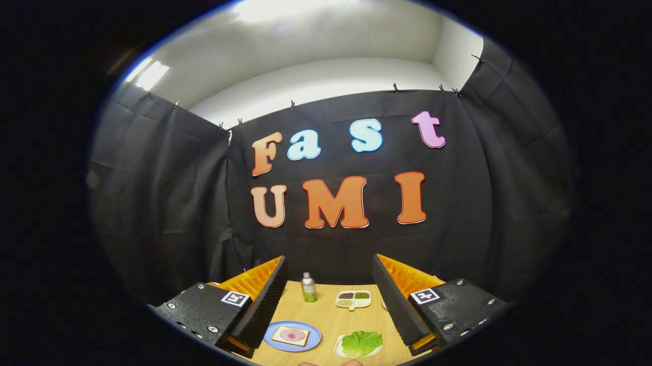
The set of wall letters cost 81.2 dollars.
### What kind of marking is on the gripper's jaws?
Each side has a small square black-and-white marker on it.

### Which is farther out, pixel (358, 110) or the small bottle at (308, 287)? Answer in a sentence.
Pixel (358, 110) is further.

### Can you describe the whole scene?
A two-jawed gripper with orange inner parts reaches over a wooden table holding a small bottle, a divided dish, a blue plate with food and some green leaves on a plate. Behind the table hang black curtains with large colourful letters spelling "Fast UMI". The view is a round fisheye image with dark edges.

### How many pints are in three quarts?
Six pints

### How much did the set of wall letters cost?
81.2 dollars

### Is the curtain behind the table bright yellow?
No, it's black.

